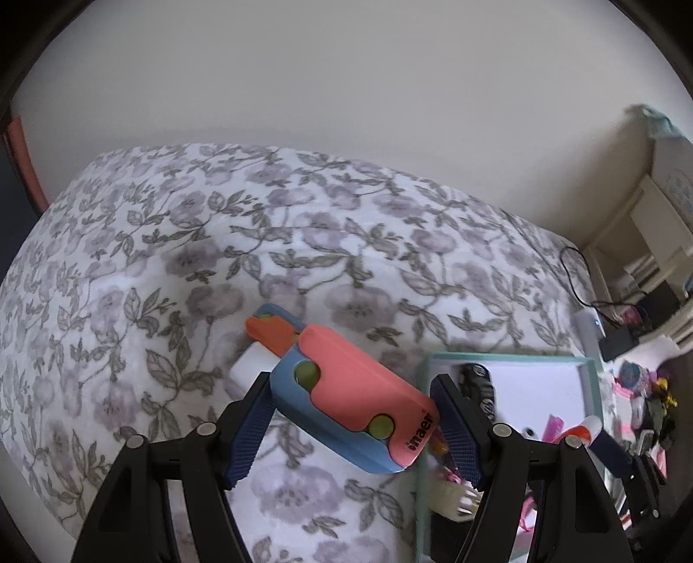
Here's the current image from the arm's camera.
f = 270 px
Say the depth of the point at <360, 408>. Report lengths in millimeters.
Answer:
99 mm.
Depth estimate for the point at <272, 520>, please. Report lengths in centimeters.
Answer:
16.5 cm.
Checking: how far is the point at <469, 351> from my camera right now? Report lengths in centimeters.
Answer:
27.5 cm.
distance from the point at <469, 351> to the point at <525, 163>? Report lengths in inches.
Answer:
15.3 in.
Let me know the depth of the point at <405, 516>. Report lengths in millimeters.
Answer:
182 mm.
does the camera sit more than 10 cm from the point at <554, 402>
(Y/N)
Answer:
Y.
